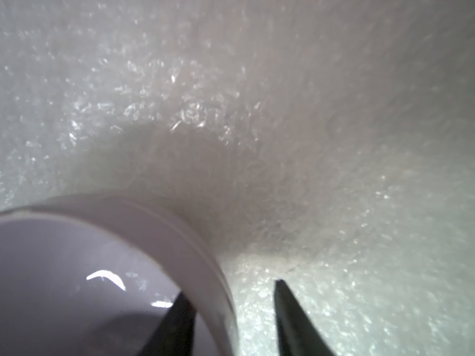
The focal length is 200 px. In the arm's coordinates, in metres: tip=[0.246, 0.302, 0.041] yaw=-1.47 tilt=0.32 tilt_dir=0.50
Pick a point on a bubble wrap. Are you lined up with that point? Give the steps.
Bubble wrap: pixel (319, 125)
Going straight down, the gripper lands at: (242, 254)
Gap right in the image ≈ 0.041 m
Gap up in the image ≈ 0.074 m
Image right, in the arm's axes = (cos(yaw), sin(yaw)) = (cos(-1.47), sin(-1.47)) = (0.101, -0.995)
Image up, in the arm's axes = (-sin(yaw), cos(yaw)) = (0.995, 0.101)
Move = gap right · image right + gap up · image up = 0.041 · (0.101, -0.995) + 0.074 · (0.995, 0.101) = (0.078, -0.033) m
New position = tip + move = (0.246, 0.302) + (0.078, -0.033) = (0.324, 0.269) m
Length of the move = √(0.078² + (-0.033)²) = 0.085 m
Lined up (within 0.02 m)? 0.085 ≥ 0.02, so no
